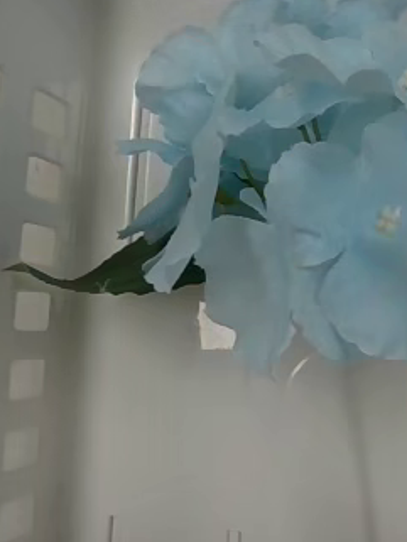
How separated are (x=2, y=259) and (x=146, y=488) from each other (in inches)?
4.07

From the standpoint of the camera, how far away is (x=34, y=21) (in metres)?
0.246

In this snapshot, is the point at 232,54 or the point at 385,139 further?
the point at 232,54

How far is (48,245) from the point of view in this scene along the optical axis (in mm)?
259

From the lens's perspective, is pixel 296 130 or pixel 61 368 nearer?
pixel 296 130

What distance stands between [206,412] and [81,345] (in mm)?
58

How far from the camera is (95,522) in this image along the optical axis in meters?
0.266

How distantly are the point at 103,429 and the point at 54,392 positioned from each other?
24 mm

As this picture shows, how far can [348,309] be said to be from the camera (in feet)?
0.492

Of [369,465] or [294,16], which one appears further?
[369,465]

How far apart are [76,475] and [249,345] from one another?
5.39 inches

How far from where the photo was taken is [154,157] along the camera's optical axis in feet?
0.888

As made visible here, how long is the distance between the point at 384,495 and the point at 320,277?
11.8 cm

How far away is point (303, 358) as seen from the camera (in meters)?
0.246

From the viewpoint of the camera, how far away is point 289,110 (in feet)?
0.496

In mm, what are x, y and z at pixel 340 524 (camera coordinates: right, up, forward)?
(49, -91, 236)

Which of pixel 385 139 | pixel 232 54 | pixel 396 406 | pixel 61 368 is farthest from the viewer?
pixel 61 368

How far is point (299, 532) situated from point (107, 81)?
19.4 centimetres

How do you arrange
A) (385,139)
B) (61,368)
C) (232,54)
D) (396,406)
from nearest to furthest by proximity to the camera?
(385,139), (232,54), (396,406), (61,368)

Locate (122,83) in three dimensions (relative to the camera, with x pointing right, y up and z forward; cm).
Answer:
(-3.4, 7.9, 27.9)

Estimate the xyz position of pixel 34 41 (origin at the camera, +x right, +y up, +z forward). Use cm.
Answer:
(-6.2, 8.5, 24.7)

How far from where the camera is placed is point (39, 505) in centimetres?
26.2

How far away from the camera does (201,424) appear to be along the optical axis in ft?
0.840
